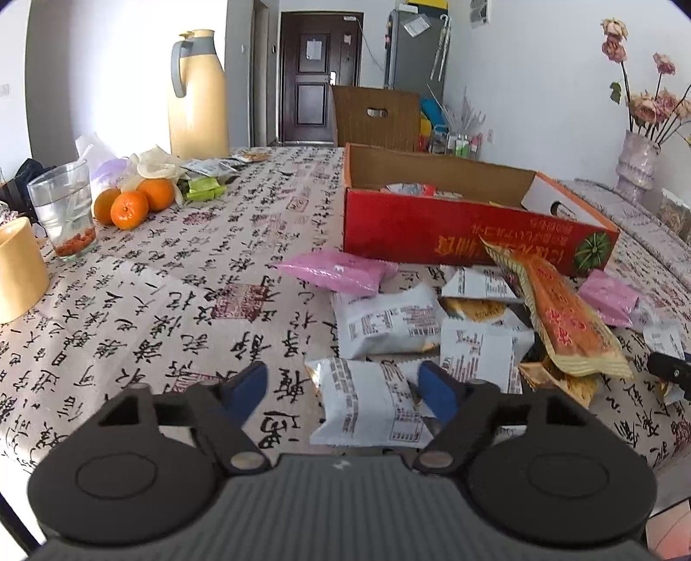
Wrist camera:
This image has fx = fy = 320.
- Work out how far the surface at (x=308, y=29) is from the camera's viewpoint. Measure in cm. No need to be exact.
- Looks like 351 centimeters.
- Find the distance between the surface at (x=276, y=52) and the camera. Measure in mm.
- I'd say 3596 millimeters.
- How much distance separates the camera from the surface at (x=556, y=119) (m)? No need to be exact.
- It's about 1.09 meters away.
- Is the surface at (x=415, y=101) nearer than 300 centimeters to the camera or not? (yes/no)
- Yes
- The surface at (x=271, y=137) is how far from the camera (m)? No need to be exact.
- Maybe 4.04 meters.
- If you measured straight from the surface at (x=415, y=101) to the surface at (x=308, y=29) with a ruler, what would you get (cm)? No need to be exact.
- Estimated: 380 centimeters.
